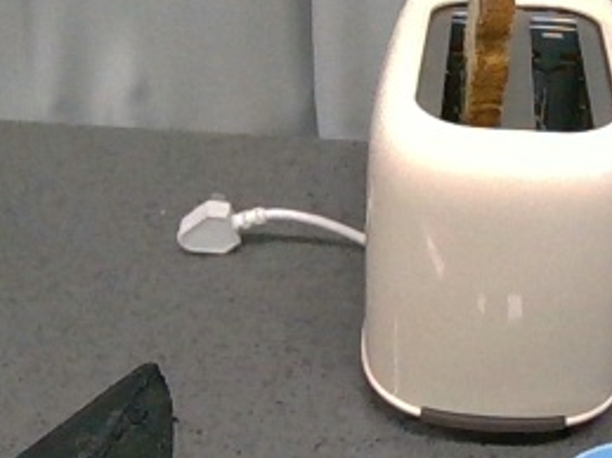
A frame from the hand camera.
nearest pick (the spot at pixel x=289, y=112, the spot at pixel x=445, y=126): spot at pixel x=445, y=126
sensor-to-spot at pixel x=414, y=345 distance (mm): 444
deeper object, the spot at pixel x=124, y=435 vs the spot at pixel x=596, y=223: spot at pixel x=596, y=223
distance from the spot at pixel x=469, y=367 to the spot at pixel x=289, y=112 (mm): 363
range to the spot at pixel x=228, y=213 (mm): 607
distance camera to the spot at pixel x=469, y=367 (mm): 439
